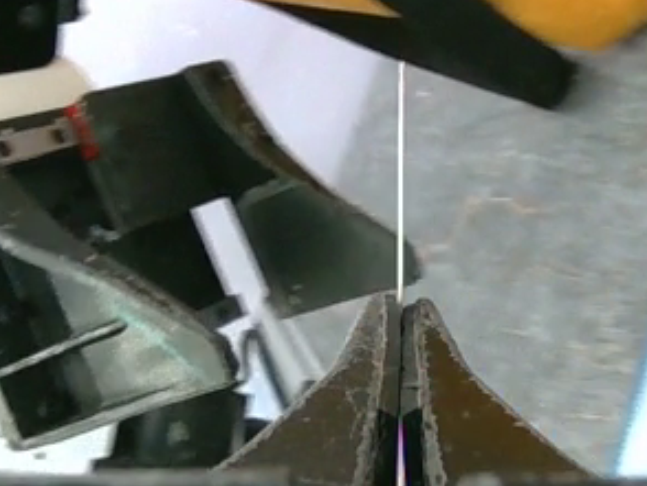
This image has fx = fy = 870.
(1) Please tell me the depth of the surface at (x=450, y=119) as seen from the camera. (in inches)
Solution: The camera is 23.6 inches from the surface at (x=450, y=119).
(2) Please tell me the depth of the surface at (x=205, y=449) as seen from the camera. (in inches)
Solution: The camera is 21.0 inches from the surface at (x=205, y=449).
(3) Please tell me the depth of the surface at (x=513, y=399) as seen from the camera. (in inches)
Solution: The camera is 17.0 inches from the surface at (x=513, y=399).
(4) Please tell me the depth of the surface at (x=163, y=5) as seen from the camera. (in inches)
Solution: The camera is 31.4 inches from the surface at (x=163, y=5).
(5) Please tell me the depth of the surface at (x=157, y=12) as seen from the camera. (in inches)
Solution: The camera is 31.4 inches from the surface at (x=157, y=12).
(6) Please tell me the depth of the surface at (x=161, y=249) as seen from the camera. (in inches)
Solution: The camera is 12.5 inches from the surface at (x=161, y=249).
